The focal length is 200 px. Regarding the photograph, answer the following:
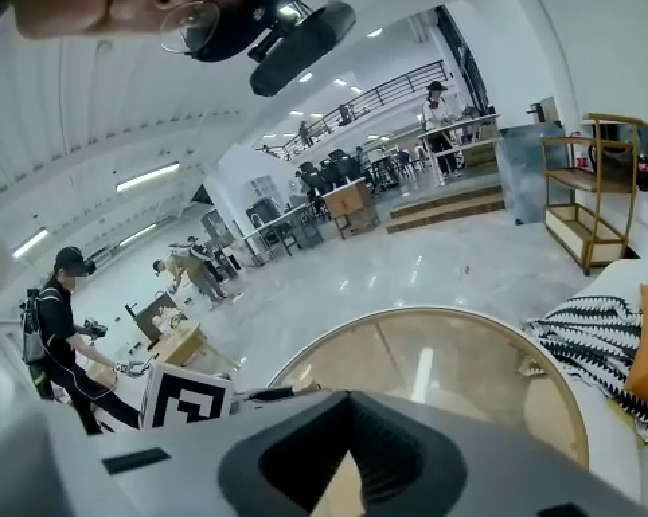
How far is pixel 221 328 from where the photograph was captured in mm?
2335

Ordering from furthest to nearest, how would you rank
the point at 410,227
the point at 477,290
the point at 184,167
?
the point at 184,167 > the point at 410,227 > the point at 477,290

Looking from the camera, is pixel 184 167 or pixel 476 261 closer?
pixel 476 261

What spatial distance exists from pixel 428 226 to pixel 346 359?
207.1 cm

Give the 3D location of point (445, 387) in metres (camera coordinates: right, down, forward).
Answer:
(0.299, 0.317, 0.388)

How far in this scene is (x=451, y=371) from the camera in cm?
37.5

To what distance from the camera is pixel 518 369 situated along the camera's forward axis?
23.1cm

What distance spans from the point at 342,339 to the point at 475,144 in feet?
10.215

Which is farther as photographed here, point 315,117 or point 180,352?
point 315,117

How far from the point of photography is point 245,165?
452.3cm

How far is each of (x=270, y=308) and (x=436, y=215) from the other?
208.3 cm

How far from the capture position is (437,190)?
2.543 m

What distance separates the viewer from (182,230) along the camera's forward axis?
4.890m

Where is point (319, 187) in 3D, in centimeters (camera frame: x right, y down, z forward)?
(-10.3, -132.5, 378.4)

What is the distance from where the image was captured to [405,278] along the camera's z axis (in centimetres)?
139.3

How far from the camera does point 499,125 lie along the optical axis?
2.038 metres

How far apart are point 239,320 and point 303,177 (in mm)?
2731

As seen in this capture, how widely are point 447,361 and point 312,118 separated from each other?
17.558 feet

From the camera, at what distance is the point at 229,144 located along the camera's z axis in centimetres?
379.9

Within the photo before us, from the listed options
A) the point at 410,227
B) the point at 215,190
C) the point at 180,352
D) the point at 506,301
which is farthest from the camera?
the point at 215,190

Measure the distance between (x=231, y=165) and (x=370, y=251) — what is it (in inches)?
156.58

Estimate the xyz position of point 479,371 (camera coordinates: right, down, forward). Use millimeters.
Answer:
(328, 234, 316)

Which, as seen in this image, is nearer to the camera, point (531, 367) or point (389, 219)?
point (531, 367)
